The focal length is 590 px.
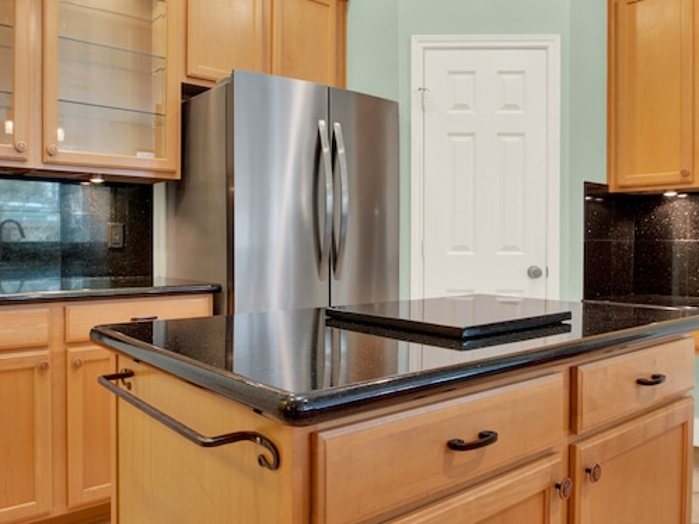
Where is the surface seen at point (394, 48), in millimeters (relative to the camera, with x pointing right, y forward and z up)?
(236, 3090, 1129)

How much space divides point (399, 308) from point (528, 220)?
69.8 inches

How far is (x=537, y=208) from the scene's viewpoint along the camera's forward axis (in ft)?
9.65

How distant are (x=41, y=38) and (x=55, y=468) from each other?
1651mm

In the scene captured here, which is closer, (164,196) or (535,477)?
(535,477)

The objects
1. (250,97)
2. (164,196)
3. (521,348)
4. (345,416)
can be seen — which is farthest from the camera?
(164,196)

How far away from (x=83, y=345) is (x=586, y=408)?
1.74m

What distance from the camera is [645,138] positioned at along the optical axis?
3082 mm

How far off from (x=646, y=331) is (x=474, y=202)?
5.85 feet

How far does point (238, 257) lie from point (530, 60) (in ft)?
5.76

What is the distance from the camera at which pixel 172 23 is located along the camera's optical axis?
2.64m

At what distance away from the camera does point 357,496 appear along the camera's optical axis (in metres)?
0.76

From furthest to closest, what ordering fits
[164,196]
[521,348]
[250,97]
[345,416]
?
[164,196] > [250,97] > [521,348] > [345,416]

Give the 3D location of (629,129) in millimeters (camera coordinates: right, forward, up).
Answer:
(1487, 3133, 704)

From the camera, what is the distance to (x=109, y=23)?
104 inches

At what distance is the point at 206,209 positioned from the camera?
2.60 metres

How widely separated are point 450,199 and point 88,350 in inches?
71.9

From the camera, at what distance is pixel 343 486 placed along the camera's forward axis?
2.45 feet

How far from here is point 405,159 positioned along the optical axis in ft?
10.0

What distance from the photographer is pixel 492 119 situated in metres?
2.97

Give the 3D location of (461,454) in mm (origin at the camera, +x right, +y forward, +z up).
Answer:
(170, 903, -293)

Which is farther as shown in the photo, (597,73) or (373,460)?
(597,73)
